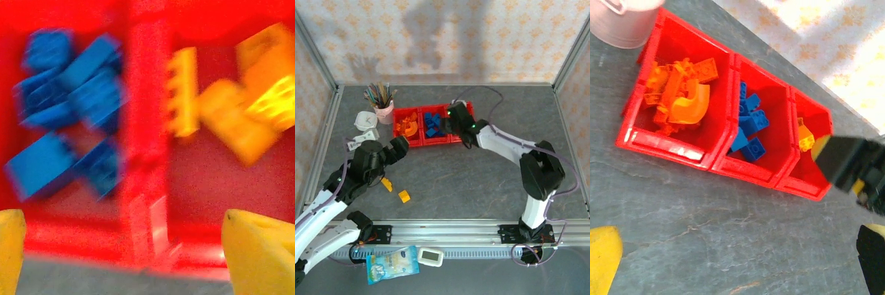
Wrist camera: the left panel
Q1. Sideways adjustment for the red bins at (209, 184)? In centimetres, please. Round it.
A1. 6 to the right

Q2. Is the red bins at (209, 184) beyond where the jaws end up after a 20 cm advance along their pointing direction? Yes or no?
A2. no

